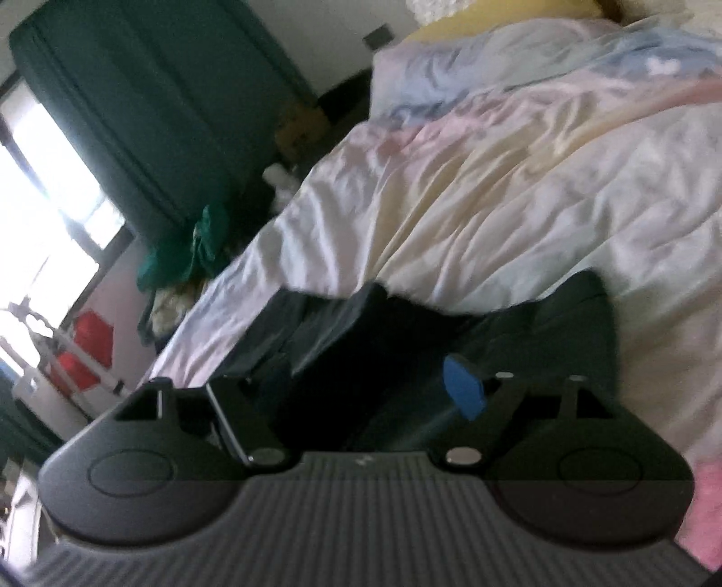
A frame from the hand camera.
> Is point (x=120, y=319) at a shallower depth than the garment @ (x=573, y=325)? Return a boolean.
false
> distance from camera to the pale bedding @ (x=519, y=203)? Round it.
The depth is 0.3 meters.
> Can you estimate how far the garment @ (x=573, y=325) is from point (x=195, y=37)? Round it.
The distance is about 2.2 meters.
